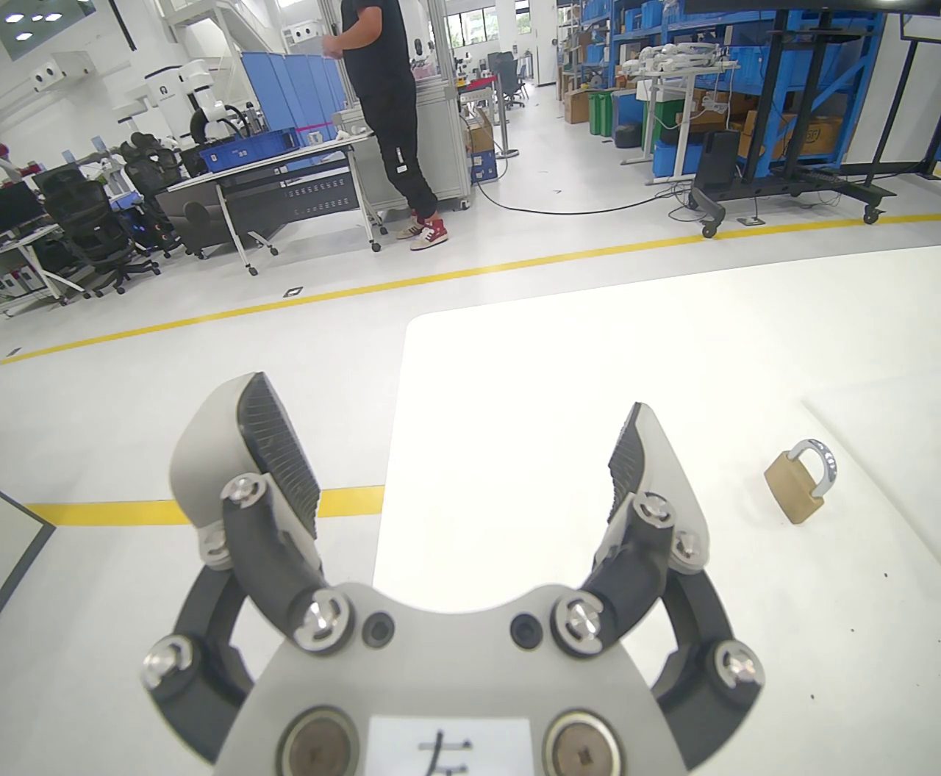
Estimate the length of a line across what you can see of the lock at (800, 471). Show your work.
Physical span ≈ 4.3 cm
Endpoints: (788, 450), (822, 506)
Span in the image = sqrt((822 - 788)^2 + (506 - 450)^2) = 66 px
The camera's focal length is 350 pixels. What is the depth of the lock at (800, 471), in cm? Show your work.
Depth = focal length * physical span / span in the image = 350 * 4.3 / 66 = 22.8 cm
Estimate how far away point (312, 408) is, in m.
1.55
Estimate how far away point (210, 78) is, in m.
2.47
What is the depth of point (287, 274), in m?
2.62
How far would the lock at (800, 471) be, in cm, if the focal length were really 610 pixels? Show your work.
Depth = focal length * physical span / span in the image = 610 * 4.3 / 66 = 39.7 cm
